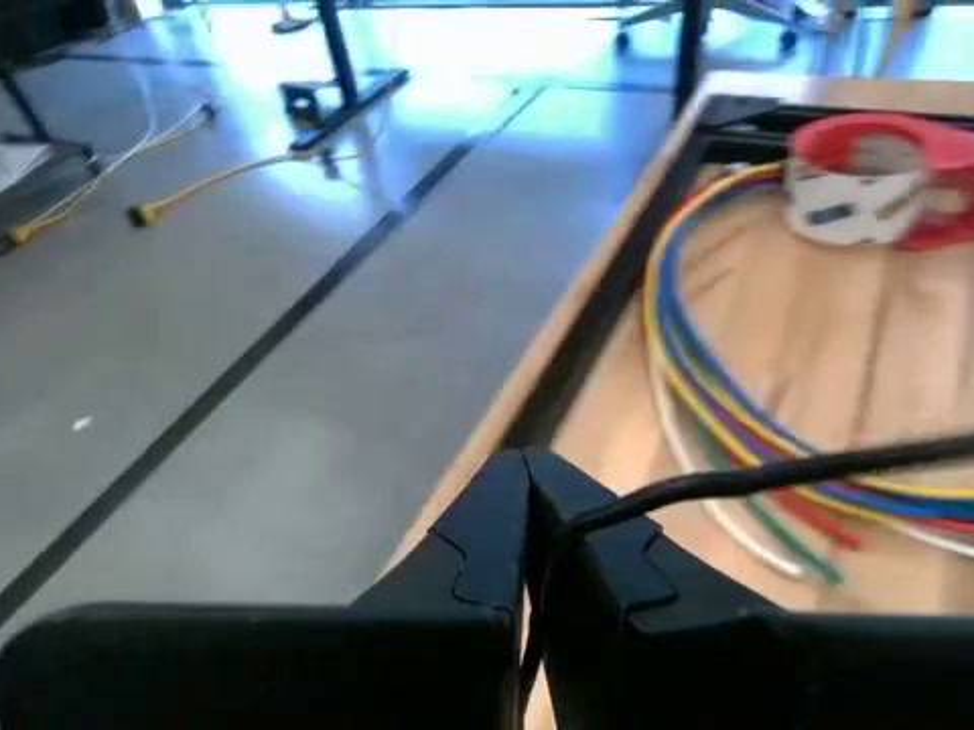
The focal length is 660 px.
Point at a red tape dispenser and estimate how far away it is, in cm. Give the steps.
Pixel: (914, 183)
Endpoints: (911, 249), (918, 119)
Size in pixels = sqrt((918 - 911)^2 + (249 - 119)^2) = 130 px
Real size ≈ 8.5 cm
Depth = focal length * real size / size in pixels = 660 * 8.5 / 130 = 43.2 cm
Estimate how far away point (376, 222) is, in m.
2.182
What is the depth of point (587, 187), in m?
2.141
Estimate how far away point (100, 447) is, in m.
1.615
